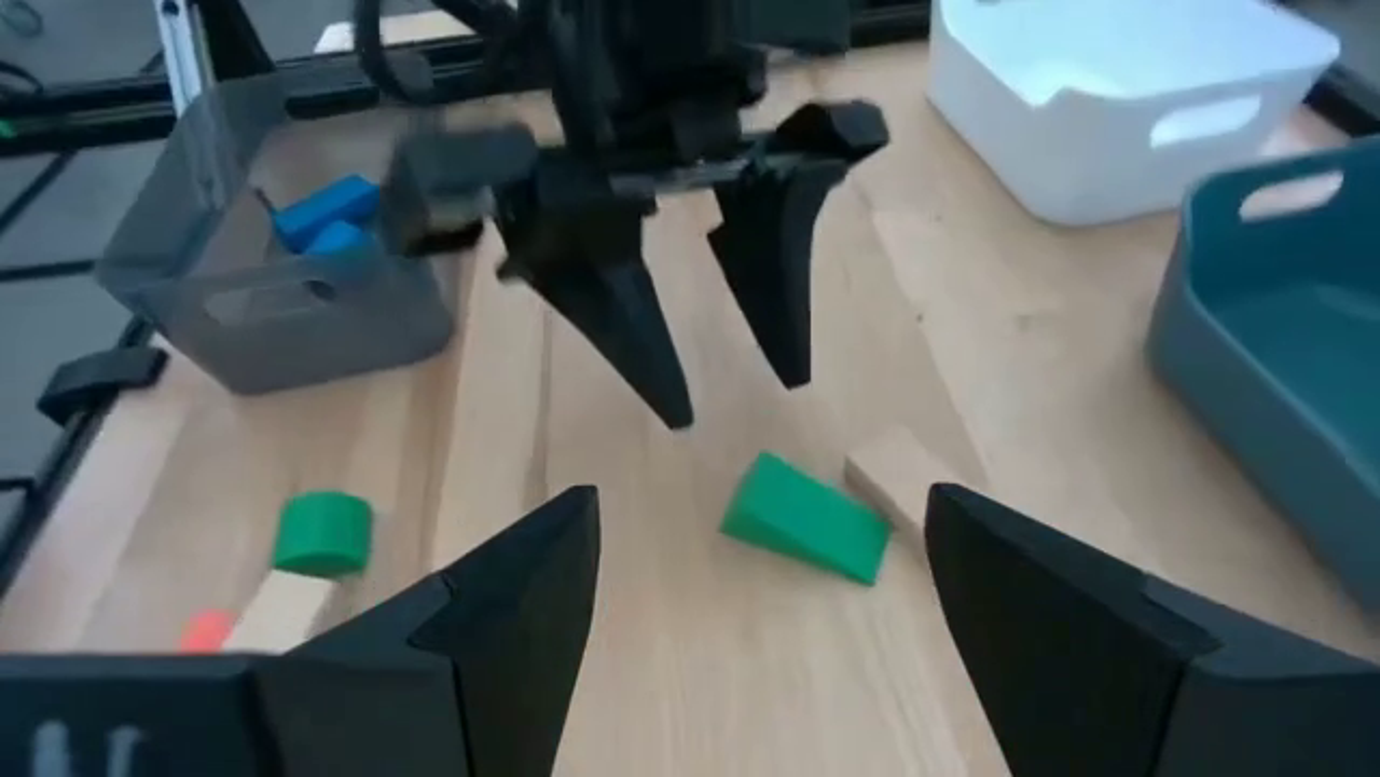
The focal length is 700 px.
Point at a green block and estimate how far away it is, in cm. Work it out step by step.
Location: (792, 516)
Opposite edges: (738, 488), (881, 560)
Apparent span = sqrt((881 - 738)^2 + (560 - 488)^2) = 160 px
Real span ≈ 6.1 cm
Distance = focal length * real span / apparent span = 700 * 6.1 / 160 = 26.7 cm
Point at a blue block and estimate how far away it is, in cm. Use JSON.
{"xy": [348, 201], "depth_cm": 42.8}
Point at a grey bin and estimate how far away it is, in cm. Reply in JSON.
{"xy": [285, 320], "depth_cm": 32.1}
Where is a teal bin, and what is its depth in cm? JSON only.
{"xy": [1305, 434], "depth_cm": 23.8}
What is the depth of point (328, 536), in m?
0.28
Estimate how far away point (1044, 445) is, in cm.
29.8
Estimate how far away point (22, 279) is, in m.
1.88
